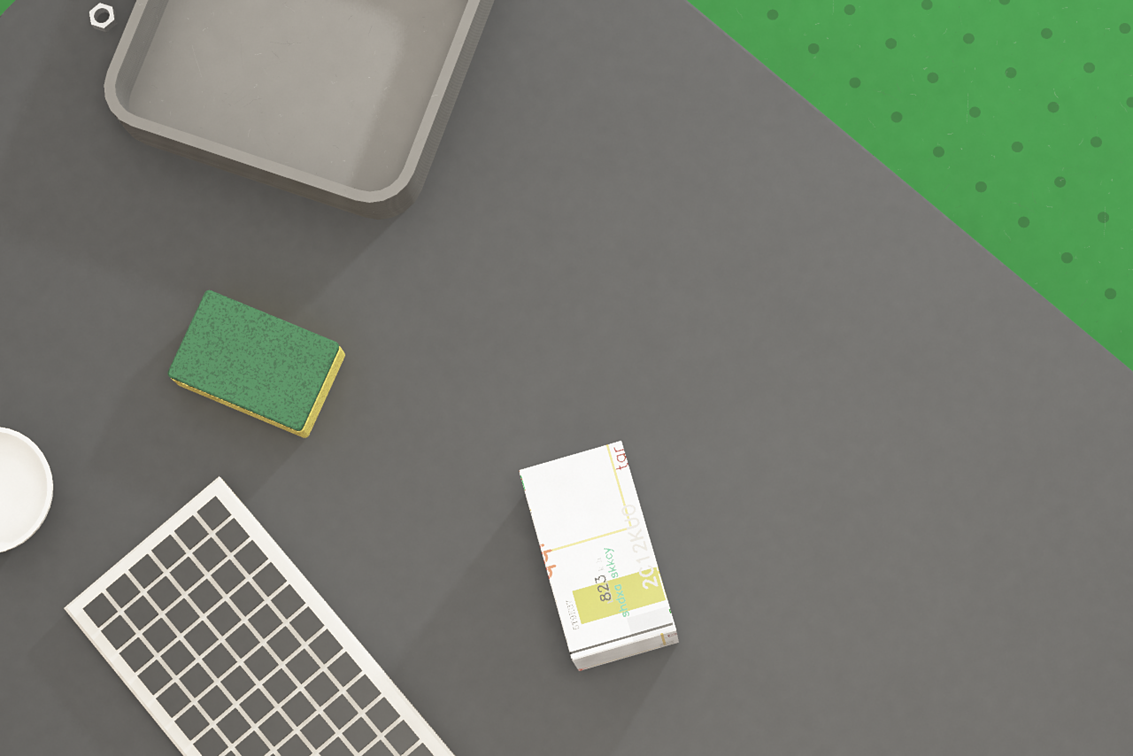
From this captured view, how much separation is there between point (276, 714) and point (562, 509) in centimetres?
22.7

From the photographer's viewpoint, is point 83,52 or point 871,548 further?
point 83,52

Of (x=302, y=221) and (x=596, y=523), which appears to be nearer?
(x=596, y=523)

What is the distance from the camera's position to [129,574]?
5.199 feet

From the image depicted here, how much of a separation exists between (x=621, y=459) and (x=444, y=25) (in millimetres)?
340

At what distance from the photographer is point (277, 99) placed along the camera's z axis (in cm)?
165.8

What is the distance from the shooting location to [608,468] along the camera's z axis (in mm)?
1521

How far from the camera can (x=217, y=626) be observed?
1.570 meters

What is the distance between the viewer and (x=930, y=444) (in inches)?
62.23

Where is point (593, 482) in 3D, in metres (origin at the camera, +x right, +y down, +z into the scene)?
(0.017, 0.064, 1.520)

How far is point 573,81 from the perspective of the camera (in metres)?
1.650

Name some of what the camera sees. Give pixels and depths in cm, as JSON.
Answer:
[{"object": "box", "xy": [598, 556], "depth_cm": 151.0}]

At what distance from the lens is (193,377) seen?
1594mm

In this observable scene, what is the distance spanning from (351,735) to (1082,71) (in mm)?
1335

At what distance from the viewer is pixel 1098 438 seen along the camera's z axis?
5.165 ft

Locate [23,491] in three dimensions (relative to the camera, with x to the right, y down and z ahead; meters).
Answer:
(-0.355, 0.074, 1.611)

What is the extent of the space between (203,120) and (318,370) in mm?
201

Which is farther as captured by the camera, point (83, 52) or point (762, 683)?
point (83, 52)
